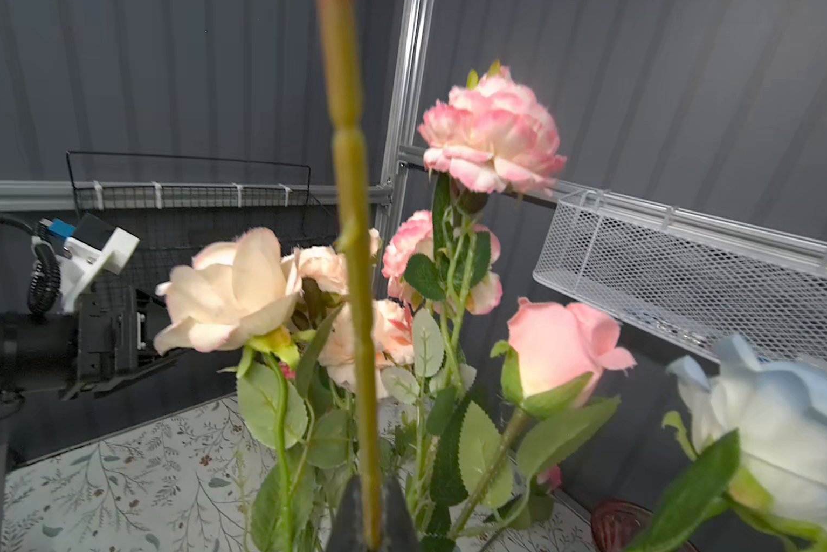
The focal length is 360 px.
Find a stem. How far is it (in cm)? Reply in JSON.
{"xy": [521, 417], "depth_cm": 18.1}
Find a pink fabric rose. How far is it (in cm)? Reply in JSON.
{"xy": [492, 134], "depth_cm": 16.8}
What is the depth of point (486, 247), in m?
0.230
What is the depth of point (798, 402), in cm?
12.4
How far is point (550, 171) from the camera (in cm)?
18.1
